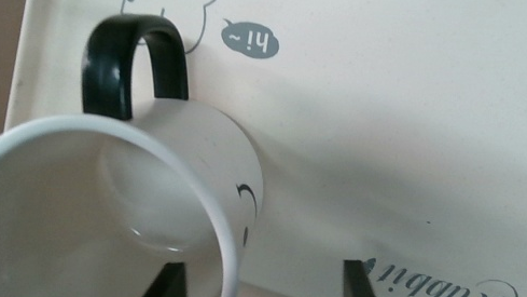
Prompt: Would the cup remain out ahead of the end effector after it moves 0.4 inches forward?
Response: Yes

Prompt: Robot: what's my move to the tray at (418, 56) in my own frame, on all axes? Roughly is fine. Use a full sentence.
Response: The hand-frame displacement from the fingertips to the tray is 3 inches right, 4 inches up and 2 inches forward.

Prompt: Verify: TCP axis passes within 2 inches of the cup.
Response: No

